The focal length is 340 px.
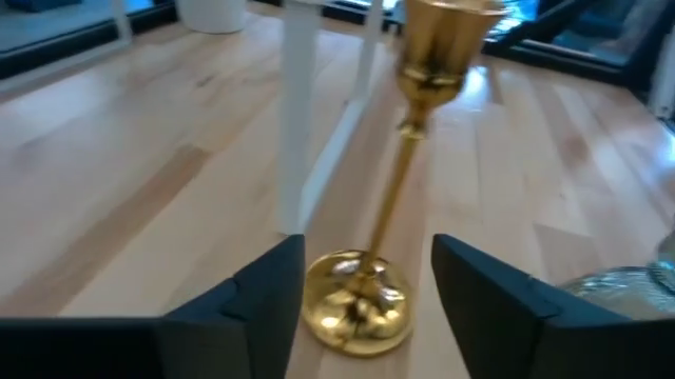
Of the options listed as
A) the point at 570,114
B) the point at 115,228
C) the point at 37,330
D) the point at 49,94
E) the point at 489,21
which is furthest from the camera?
the point at 570,114

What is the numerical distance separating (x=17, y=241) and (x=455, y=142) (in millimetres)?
369

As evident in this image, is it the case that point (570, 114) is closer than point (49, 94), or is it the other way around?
point (49, 94)

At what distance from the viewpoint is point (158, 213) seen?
0.234 metres

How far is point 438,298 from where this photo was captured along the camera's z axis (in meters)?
0.216

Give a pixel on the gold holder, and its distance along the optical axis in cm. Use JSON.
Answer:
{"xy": [360, 282], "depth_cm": 19.7}

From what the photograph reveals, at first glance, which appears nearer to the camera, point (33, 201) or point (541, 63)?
point (33, 201)

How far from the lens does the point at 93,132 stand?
11.45 inches

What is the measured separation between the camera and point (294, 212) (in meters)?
0.215

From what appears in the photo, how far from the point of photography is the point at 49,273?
0.189m

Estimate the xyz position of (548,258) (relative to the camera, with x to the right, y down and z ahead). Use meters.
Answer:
(0.159, 0.050, 0.258)

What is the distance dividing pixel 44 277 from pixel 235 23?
444mm

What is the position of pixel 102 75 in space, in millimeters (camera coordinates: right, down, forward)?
(-257, -128, 367)

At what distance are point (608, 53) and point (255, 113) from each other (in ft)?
2.200

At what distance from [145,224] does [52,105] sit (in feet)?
0.623

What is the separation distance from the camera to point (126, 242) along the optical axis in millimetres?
212

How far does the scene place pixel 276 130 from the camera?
1.103ft

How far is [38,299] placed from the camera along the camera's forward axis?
178 millimetres
